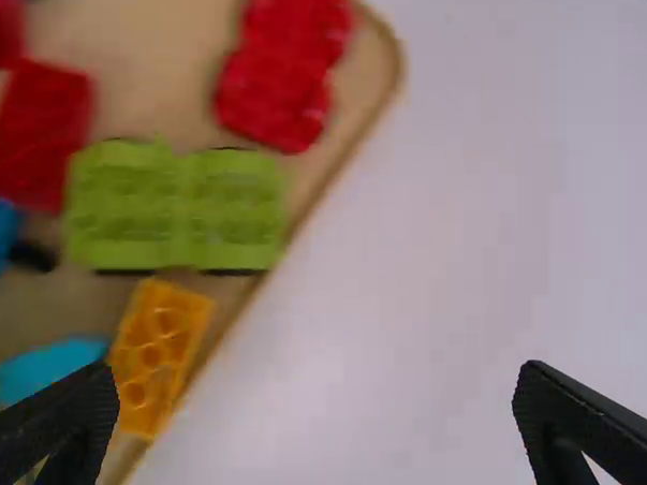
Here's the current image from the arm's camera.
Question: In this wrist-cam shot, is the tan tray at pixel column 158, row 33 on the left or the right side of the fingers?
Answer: left

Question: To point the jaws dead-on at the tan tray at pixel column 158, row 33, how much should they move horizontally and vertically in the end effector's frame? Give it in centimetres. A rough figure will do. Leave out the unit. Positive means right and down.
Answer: [-9, -7]

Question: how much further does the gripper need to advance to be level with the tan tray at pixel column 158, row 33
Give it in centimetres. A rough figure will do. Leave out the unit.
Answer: 18

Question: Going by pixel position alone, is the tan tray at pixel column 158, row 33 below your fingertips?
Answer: no

